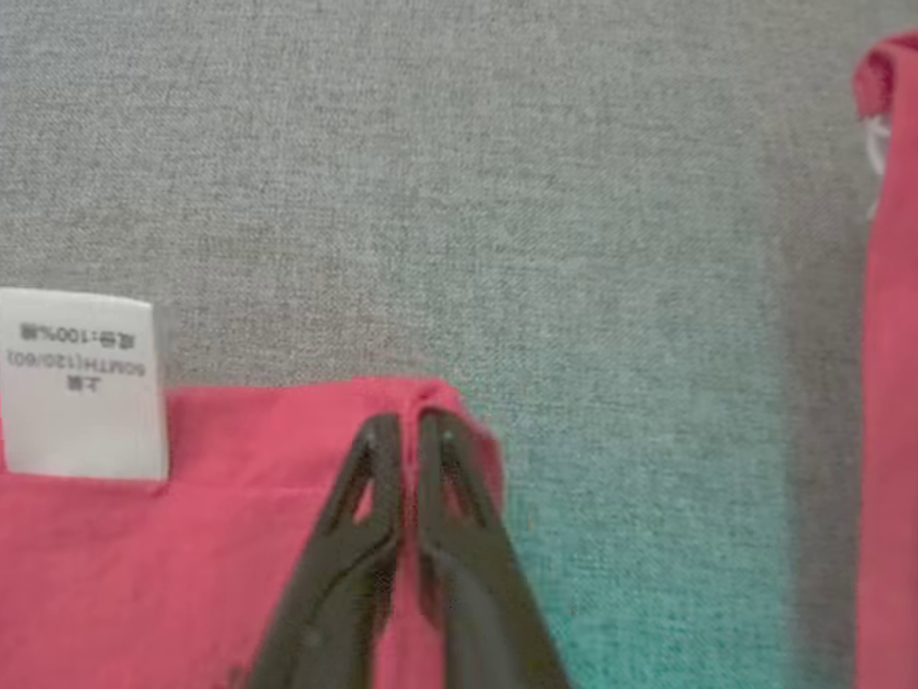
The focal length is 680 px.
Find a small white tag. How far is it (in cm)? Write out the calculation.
Position in the image: (76, 348)
Opposite edges: (81, 293), (81, 475)
Size in pixels = 475 − 293 = 182 px
Real size ≈ 3.0 cm
Distance = focal length × real size / size in pixels = 680 × 3.0 / 182 = 11.2 cm
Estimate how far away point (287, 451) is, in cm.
11.2
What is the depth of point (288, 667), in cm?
6.2
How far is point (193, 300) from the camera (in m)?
0.133
